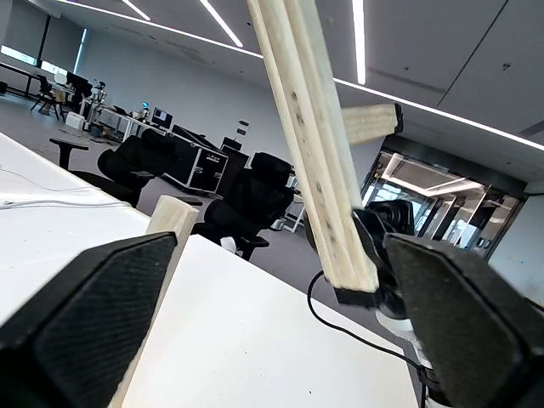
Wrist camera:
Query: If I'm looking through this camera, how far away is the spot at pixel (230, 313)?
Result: Approx. 51.4 centimetres.
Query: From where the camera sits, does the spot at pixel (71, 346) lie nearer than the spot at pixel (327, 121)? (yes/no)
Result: Yes.
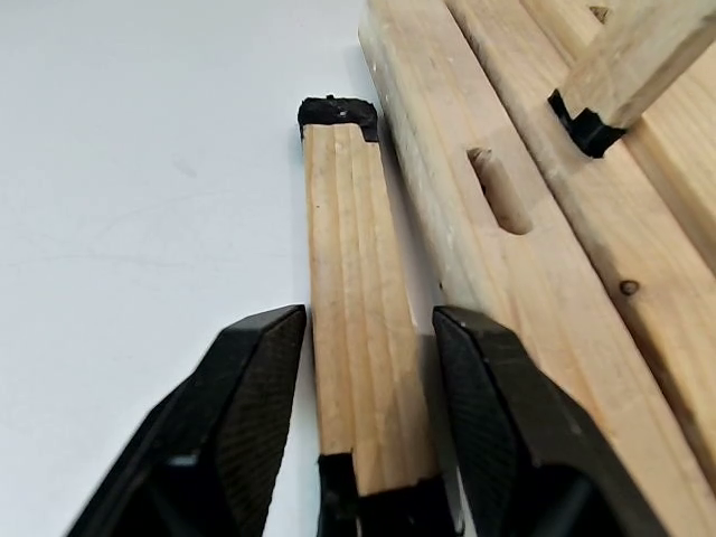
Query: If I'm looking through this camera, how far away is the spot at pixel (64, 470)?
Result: Approx. 8.4 centimetres.
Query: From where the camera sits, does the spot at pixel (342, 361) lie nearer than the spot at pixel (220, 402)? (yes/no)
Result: No.
